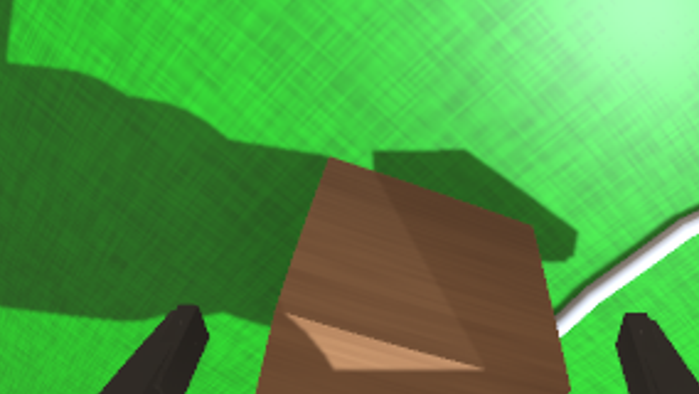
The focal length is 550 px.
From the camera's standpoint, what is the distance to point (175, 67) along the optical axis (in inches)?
4.86

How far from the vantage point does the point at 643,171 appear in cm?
11.9

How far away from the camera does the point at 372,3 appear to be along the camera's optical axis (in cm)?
11.0

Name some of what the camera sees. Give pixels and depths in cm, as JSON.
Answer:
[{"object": "block", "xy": [404, 348], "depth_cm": 8.6}]

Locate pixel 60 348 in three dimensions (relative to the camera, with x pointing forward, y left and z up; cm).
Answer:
(18.5, 11.2, -5.3)

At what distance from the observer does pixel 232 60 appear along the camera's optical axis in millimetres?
121

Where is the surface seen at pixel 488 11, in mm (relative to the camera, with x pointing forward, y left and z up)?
(107, -27, 39)

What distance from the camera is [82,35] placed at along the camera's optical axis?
12.2 cm

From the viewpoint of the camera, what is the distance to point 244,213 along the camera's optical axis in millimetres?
142

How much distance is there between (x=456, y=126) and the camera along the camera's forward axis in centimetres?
12.2

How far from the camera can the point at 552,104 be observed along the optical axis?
0.378 feet
